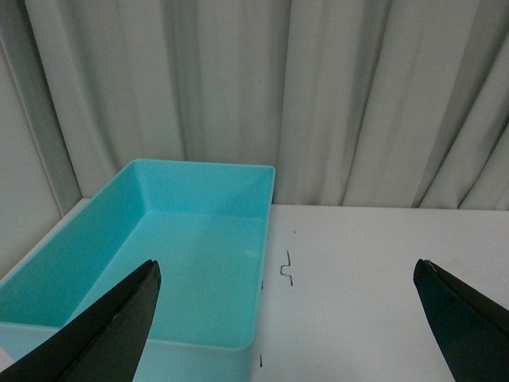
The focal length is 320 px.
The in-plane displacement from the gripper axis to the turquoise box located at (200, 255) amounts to 91mm left and 250mm down.
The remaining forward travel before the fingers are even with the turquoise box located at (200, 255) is 295mm.
